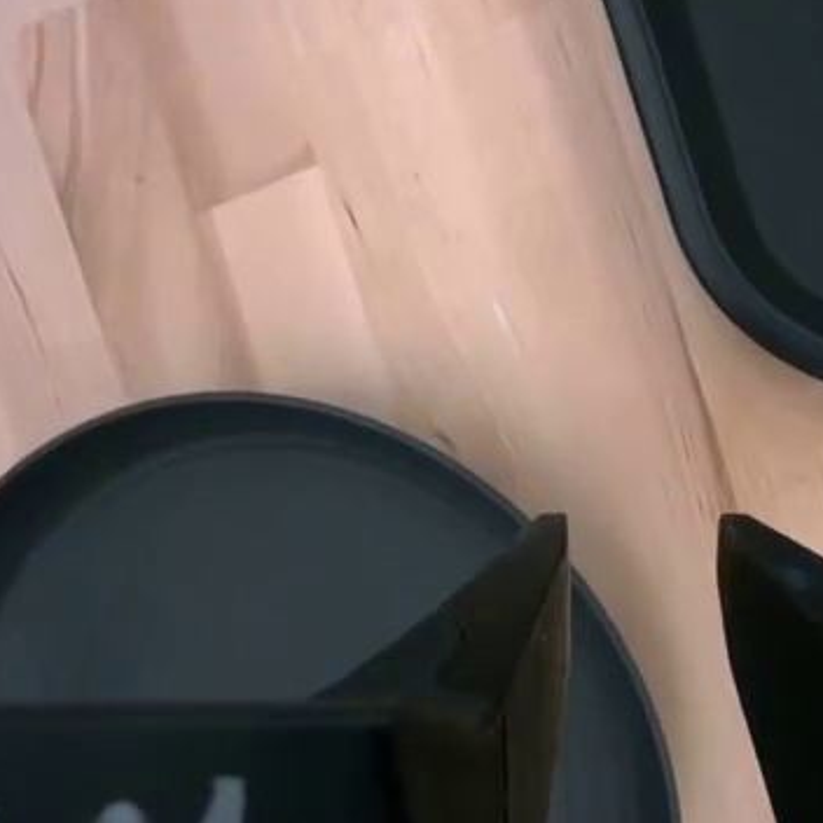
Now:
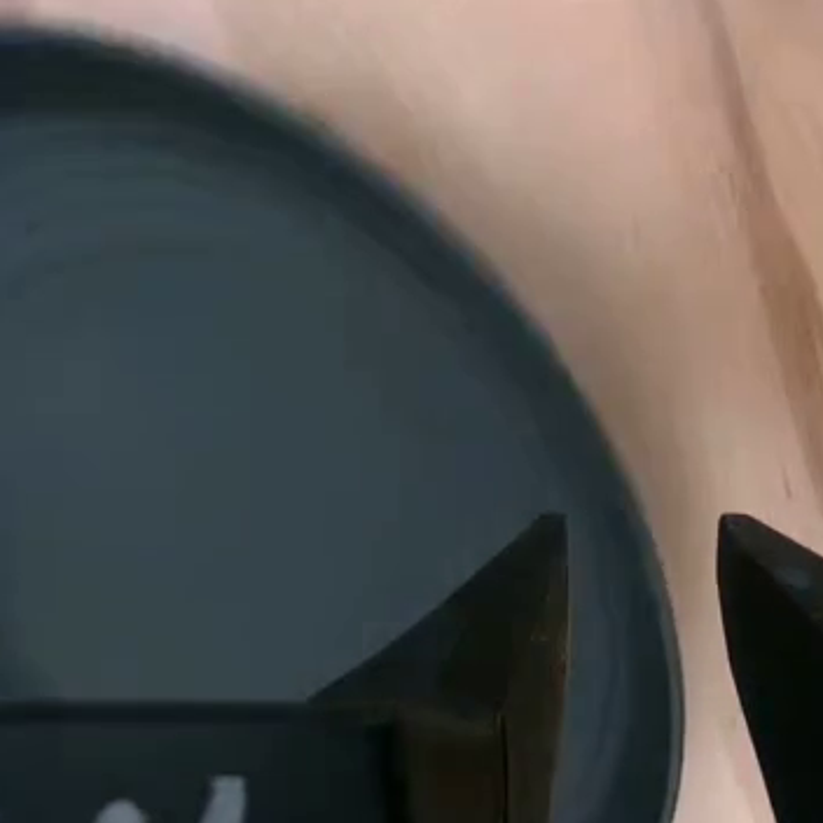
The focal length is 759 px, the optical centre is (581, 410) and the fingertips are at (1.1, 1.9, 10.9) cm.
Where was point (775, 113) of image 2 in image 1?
[738, 460]
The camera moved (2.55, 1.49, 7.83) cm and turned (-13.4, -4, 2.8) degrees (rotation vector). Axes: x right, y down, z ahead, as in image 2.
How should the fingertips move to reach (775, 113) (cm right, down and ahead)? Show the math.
Match in image 1: (738, 460)
Lens distortion: small
With the camera's turn undone = (738, 460) rotated by (13.4, 4, -2.8) degrees = (795, 271)
Parallax in y = 271 - 113 = 158 px
Pixels from centre = 271 - 410 = -139 px
Depth = (focal length * move down - pixels from centre * move ahead) / parallax = (759 * 1.49 - (-139) * 7.83) / 158 = (1130.91 - (-1088.37)) / 158 = 2219.28 / 158 = 14.0 cm
Right of the camera = (x - centre x) * depth / focal length = (775 - 581) * 14.0 / 759 = 3.6 cm
Down from the camera = (y - centre y) * depth / focal length = (113 - 410) * 14.0 / 759 = -5.5 cm
From the fingertips = (right, down, depth) - fingertips = (3.6, -5.5, 14.0) - (1.1, 1.9, 10.9) = (2.5, -7.4, 3.1) cm
If I closed now, would that point be between the fingertips? no
